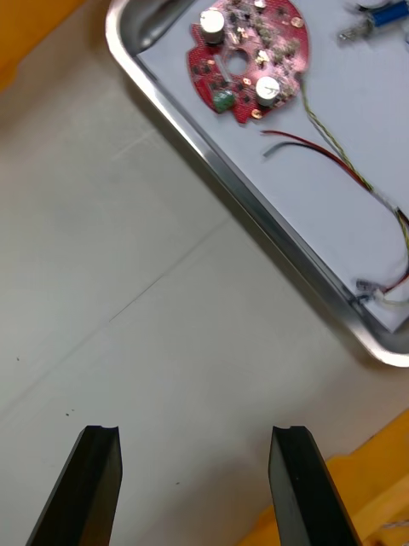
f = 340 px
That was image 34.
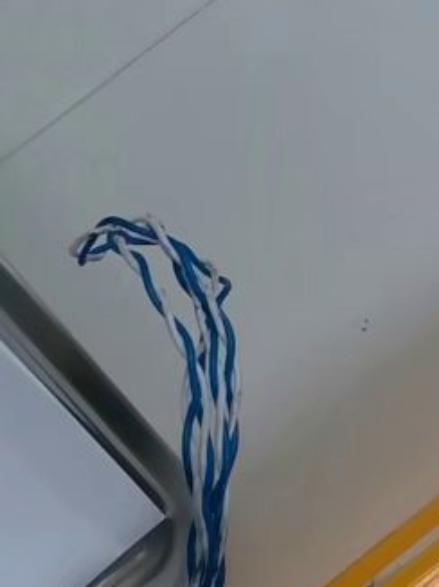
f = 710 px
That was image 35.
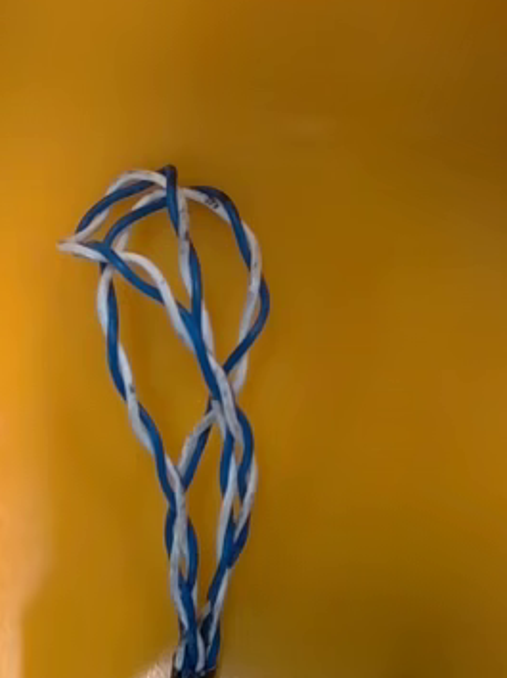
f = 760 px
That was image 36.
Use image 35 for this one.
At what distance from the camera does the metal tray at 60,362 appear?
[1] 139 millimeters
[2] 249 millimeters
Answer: 2
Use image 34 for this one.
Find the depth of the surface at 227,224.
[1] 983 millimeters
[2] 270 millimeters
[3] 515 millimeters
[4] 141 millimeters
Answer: 2
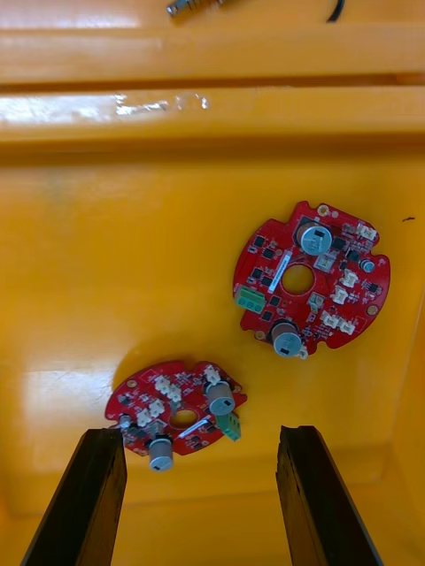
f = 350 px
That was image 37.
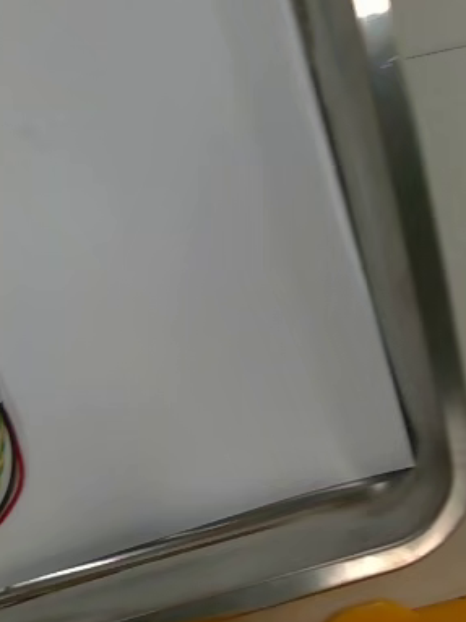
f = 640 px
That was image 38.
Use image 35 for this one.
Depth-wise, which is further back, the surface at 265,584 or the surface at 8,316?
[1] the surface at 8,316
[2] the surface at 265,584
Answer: 2
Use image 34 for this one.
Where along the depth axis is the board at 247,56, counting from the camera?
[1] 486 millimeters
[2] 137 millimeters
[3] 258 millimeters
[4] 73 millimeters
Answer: 3
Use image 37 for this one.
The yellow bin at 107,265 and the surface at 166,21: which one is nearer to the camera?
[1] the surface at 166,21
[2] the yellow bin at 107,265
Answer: 1
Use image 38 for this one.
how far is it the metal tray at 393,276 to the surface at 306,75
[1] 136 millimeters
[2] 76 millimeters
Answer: 2
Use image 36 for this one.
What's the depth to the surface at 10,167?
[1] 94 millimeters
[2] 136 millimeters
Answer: 1
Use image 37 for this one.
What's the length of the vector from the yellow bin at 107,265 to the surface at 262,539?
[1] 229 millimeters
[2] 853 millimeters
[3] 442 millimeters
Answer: 1
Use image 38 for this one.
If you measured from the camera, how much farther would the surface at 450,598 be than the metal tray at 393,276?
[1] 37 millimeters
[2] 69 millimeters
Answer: 1
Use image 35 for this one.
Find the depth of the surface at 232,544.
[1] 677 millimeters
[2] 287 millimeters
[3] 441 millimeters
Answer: 2
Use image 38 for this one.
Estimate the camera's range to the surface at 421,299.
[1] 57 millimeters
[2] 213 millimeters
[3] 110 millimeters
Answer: 2
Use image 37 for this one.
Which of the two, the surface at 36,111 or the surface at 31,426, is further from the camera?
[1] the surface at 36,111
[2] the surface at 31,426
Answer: 2
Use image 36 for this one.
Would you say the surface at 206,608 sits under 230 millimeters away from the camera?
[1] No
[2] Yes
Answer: 2
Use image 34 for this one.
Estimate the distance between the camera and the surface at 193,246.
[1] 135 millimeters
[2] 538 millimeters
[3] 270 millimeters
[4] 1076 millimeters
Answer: 3
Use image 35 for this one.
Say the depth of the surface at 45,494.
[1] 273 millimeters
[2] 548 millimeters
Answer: 1
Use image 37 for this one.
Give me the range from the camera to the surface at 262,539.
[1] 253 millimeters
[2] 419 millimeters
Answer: 1
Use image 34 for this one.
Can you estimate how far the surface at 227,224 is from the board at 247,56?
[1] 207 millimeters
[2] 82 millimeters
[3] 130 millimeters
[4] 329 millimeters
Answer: 3
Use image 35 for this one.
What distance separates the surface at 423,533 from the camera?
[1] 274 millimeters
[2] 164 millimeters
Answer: 1
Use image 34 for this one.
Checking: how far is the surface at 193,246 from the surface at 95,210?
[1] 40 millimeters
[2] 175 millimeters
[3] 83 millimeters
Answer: 3
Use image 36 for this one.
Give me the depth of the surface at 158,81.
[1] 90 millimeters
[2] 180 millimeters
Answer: 1
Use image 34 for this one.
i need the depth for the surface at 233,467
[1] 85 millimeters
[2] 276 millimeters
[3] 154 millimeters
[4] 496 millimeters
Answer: 2
